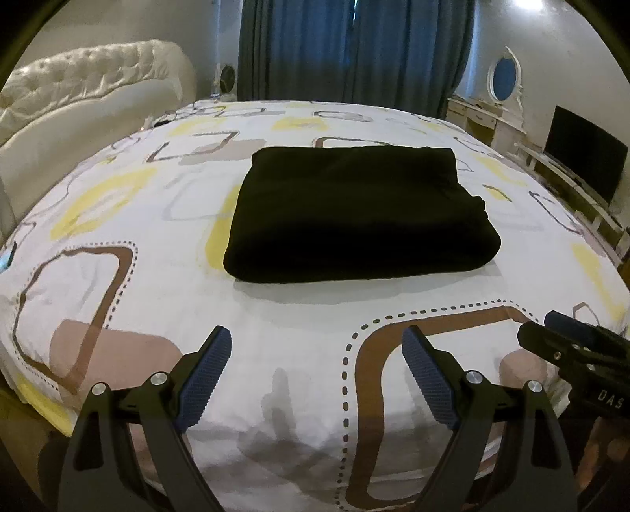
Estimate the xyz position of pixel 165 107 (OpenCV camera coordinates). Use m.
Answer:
(-0.824, -0.846, 0.915)

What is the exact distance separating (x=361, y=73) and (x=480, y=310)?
121.74 inches

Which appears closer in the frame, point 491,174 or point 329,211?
point 329,211

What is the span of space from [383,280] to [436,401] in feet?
0.563

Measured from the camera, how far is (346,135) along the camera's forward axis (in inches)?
23.98

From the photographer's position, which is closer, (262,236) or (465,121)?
(262,236)

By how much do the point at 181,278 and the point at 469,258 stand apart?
326mm

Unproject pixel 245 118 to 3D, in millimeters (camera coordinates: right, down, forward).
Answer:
(-269, -547, 766)

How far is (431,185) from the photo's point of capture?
0.949 feet

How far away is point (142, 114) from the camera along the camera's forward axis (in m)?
0.747

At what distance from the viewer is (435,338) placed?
192 millimetres

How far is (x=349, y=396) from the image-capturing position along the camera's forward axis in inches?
6.10

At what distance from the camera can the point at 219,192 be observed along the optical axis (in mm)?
338

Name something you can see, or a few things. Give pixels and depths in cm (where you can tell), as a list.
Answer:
- oval mirror (504, 79)
- dark TV screen (583, 158)
- white tufted headboard (79, 102)
- patterned bedsheet (130, 315): 17.9 cm
- black pants (358, 213): 21.9 cm

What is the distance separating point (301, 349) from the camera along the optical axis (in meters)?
0.180

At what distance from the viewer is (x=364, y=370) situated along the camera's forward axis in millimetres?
170

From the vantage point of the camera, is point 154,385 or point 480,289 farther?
point 480,289

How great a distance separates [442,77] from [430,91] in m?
0.312
